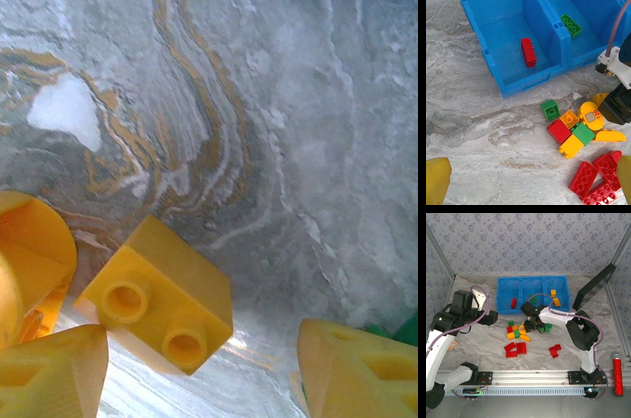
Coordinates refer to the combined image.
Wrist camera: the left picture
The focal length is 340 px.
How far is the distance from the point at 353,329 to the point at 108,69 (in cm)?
9.2

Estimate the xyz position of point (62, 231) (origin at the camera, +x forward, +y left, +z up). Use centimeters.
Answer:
(9.8, 4.3, -0.7)

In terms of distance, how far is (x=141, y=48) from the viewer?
0.089 m

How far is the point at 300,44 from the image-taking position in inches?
3.48

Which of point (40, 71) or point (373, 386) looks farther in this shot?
point (40, 71)

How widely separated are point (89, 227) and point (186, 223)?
2.9cm

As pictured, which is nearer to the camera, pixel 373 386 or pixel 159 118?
pixel 373 386

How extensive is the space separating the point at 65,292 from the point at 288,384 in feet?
0.253

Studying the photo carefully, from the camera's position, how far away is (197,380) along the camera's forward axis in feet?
0.365

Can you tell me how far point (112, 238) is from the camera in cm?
10.1

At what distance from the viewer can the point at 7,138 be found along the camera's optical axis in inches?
3.72

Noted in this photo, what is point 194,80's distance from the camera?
9.1cm

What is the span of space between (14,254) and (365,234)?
0.321ft

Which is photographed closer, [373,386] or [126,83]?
[373,386]

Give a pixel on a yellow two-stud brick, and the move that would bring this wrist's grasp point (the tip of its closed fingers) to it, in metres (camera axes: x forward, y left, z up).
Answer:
(156, 294), offset (-0.017, 0.010, 0.016)

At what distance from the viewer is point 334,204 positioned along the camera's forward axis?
0.098 metres

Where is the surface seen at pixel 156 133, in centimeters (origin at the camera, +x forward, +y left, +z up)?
(9.4, 1.5, 2.1)

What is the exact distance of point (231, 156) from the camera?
9.5 centimetres
